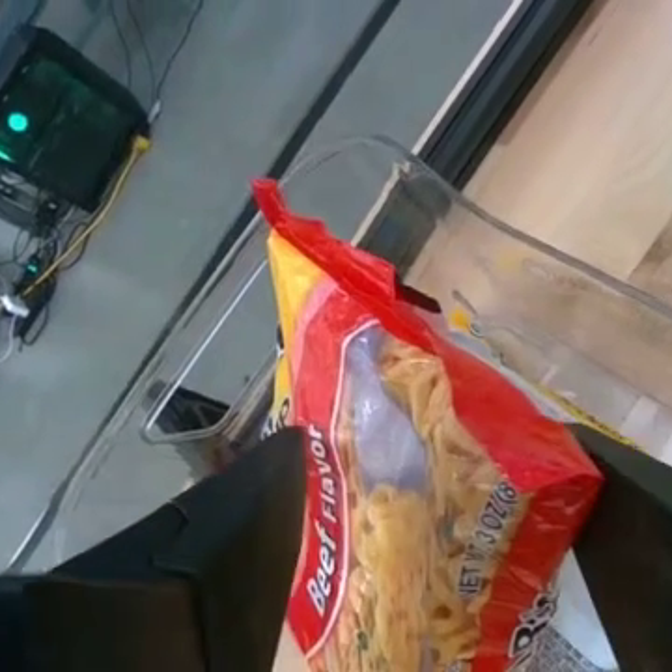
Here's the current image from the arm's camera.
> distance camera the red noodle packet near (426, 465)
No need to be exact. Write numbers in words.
Nine centimetres
